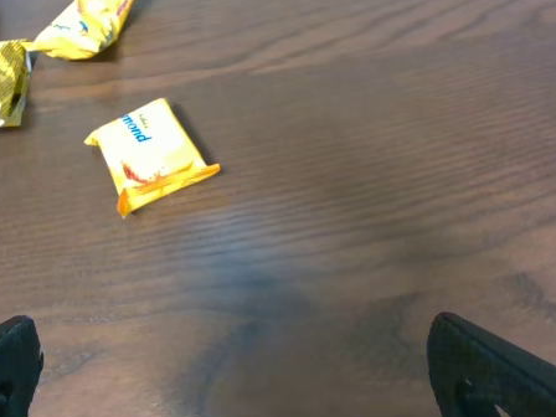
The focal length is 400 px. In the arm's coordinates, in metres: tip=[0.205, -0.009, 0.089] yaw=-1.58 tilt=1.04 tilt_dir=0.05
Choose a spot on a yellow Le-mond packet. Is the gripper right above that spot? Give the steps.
Yellow Le-mond packet: pixel (152, 156)
Going straight down, the gripper lands at: (251, 408)
Error right in the image ≈ -0.051 m
Error up in the image ≈ 0.126 m
Image right, in the arm's axes = (cos(yaw), sin(yaw)) = (cos(-1.58), sin(-1.58)) = (-0.009, -1.000)
Image up, in the arm's axes = (-sin(yaw), cos(yaw)) = (1.000, -0.009)
Move = error right × image right + error up × image up = -0.051 × (-0.009, -1.000) + 0.126 × (1.000, -0.009) = (0.126, 0.050) m
Target = tip + move = (0.205, -0.009) + (0.126, 0.050) = (0.331, 0.041) m
Length of the move = √(0.126² + 0.050²) = 0.136 m
Lined up (within 0.02 m)? 0.136 ≥ 0.02, so no
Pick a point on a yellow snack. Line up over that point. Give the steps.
Yellow snack: pixel (83, 31)
Going straight down, the gripper lands at: (251, 408)
Error right in the image ≈ -0.115 m
Error up in the image ≈ 0.247 m
Image right, in the arm's axes = (cos(yaw), sin(yaw)) = (cos(-1.58), sin(-1.58)) = (-0.009, -1.000)
Image up, in the arm's axes = (-sin(yaw), cos(yaw)) = (1.000, -0.009)
Move = error right × image right + error up × image up = -0.115 × (-0.009, -1.000) + 0.247 × (1.000, -0.009) = (0.248, 0.113) m
Target = tip + move = (0.205, -0.009) + (0.248, 0.113) = (0.453, 0.104) m
Length of the move = √(0.248² + 0.113²) = 0.273 m
Already lined up (within 0.02 m)? 0.273 ≥ 0.02, so no
